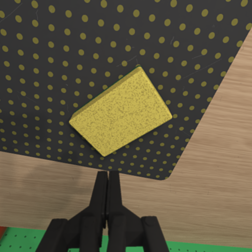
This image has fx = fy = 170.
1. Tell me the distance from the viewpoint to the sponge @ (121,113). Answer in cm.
21.1 centimeters
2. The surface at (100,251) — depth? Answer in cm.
46.3 centimeters
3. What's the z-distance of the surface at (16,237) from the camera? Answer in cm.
45.9 centimeters
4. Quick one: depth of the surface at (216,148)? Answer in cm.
28.1 centimeters
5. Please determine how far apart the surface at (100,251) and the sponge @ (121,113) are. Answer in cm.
43.9 centimeters
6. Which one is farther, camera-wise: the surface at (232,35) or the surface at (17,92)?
The surface at (17,92)
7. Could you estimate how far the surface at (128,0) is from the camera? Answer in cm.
17.8 centimeters
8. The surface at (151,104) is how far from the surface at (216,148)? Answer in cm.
15.3 centimeters
